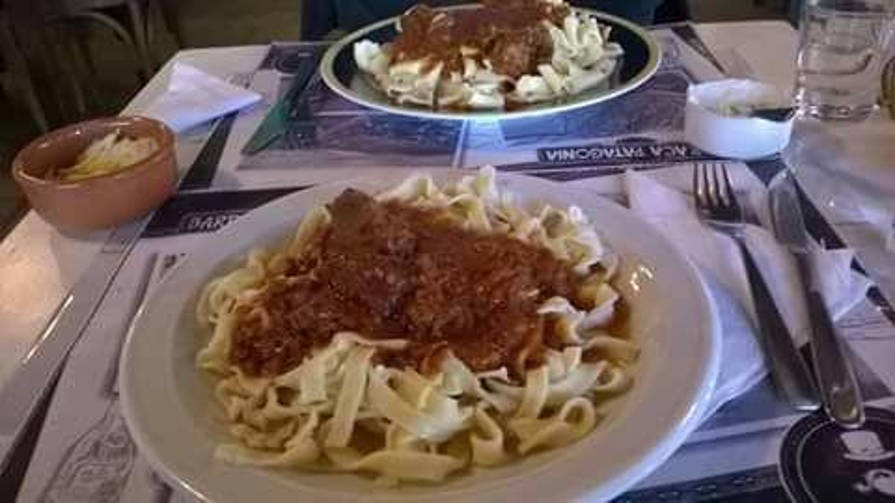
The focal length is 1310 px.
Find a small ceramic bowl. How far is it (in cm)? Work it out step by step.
Position in the image: (99, 189)
Edge pixels: (19, 183), (176, 166)
Apparent size = √((176 − 19)² + (183 − 166)²) = 158 px
True size ≈ 9.7 cm
Depth = focal length × true size / apparent size = 1310 × 9.7 / 158 = 80.4 cm
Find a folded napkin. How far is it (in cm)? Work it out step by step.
Position in the image: (735, 282)
Edge pixels: (625, 177), (808, 332)
Apparent size = √((808 − 625)² + (332 − 177)²) = 240 px
True size ≈ 13.0 cm
Depth = focal length × true size / apparent size = 1310 × 13.0 / 240 = 71.0 cm
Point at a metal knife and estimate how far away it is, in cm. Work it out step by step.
Position in the image: (817, 312)
Edge pixels: (778, 177), (851, 427)
Apparent size = √((851 − 778)² + (427 − 177)²) = 260 px
True size ≈ 12.8 cm
Depth = focal length × true size / apparent size = 1310 × 12.8 / 260 = 64.5 cm
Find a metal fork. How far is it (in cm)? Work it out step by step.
Position in the image: (765, 308)
Edge pixels: (703, 164), (806, 408)
Apparent size = √((806 − 703)² + (408 − 164)²) = 265 px
True size ≈ 13.6 cm
Depth = focal length × true size / apparent size = 1310 × 13.6 / 265 = 67.2 cm
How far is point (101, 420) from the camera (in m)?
0.648
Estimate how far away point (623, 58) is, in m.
0.985
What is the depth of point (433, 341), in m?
0.645
